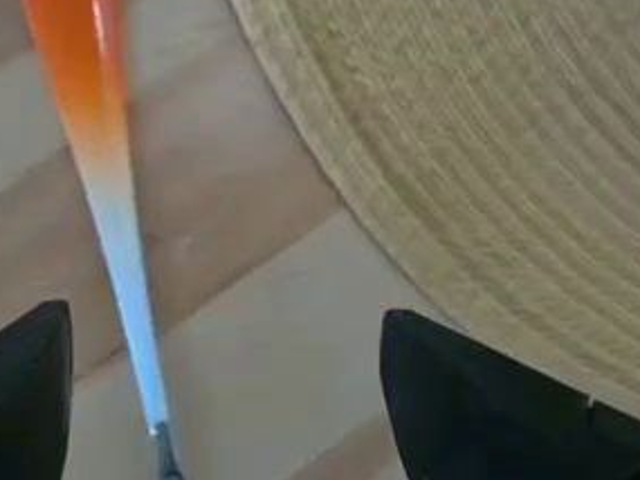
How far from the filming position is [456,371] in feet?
0.291

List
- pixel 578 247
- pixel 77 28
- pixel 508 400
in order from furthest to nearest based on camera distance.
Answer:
pixel 578 247 > pixel 77 28 > pixel 508 400

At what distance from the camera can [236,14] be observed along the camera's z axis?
0.142m

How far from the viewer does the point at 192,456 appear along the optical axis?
0.525 ft

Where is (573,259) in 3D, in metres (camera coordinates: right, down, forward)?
(0.055, 0.004, 0.178)

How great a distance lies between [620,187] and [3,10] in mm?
138

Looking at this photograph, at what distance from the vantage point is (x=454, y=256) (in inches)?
6.64

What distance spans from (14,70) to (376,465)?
0.388 feet

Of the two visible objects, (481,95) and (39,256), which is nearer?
(39,256)

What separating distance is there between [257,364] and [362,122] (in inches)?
2.22

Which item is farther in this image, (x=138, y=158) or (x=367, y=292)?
(x=367, y=292)

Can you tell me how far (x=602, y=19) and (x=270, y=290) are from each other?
91 millimetres

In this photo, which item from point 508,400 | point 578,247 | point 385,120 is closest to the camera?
point 508,400

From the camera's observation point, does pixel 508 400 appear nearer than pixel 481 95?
Yes

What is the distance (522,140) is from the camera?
167 millimetres

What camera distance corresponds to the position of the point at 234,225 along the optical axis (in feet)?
0.496

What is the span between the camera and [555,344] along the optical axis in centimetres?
18.1

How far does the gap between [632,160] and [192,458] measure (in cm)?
11.8

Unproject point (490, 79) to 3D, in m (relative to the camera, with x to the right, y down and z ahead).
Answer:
(0.035, -0.034, 0.162)

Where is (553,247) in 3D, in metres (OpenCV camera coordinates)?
(0.050, 0.001, 0.176)

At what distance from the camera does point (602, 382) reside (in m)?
0.188

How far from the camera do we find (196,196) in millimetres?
147
